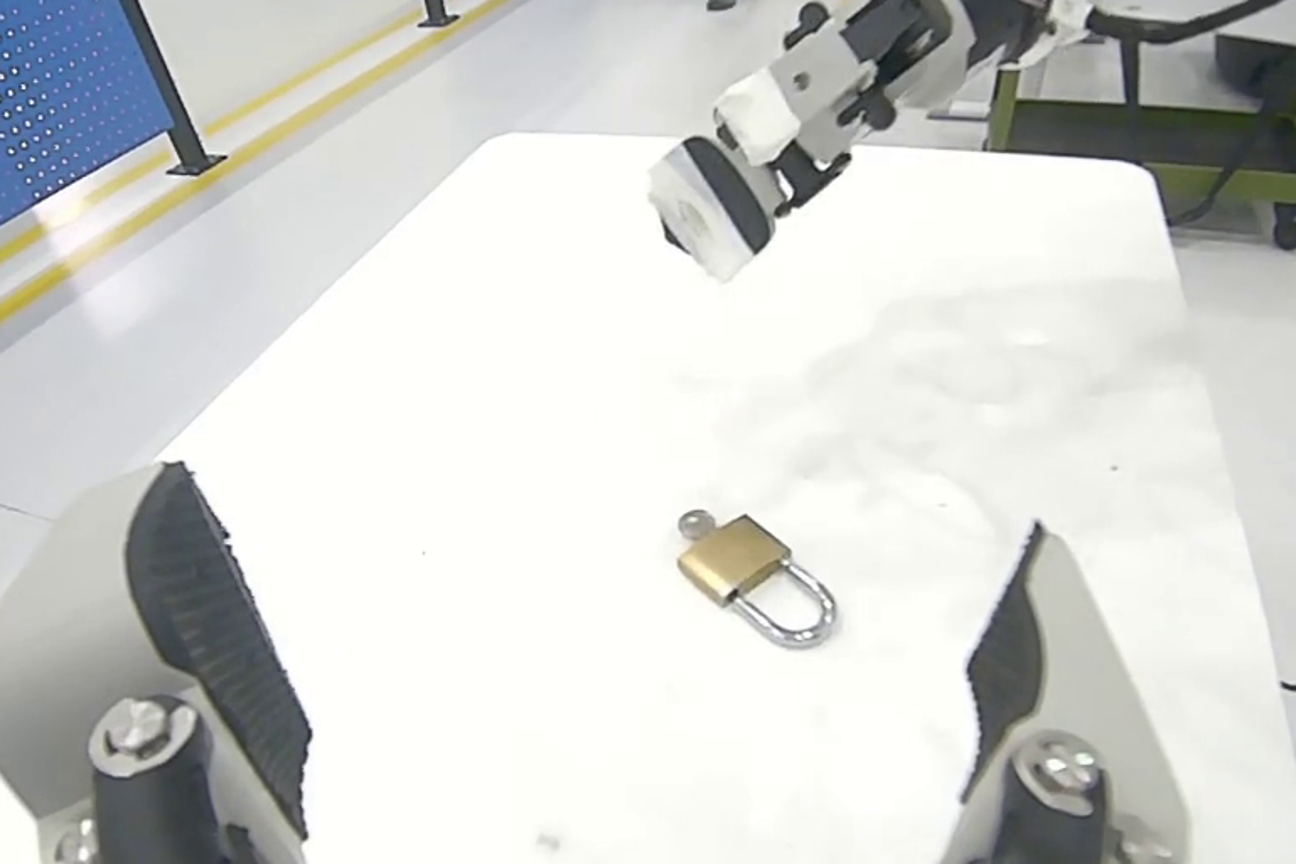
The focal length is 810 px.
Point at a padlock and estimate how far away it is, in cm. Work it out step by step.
Pixel: (727, 560)
Edges: (730, 608), (782, 542)
Size in pixels = sqrt((782 - 730)^2 + (608 - 542)^2) = 84 px
Physical size: about 4.0 cm
Distance = focal length * physical size / size in pixels = 810 * 4.0 / 84 = 38.6 cm
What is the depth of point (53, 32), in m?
1.922
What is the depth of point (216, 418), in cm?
50.9
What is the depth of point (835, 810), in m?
0.298
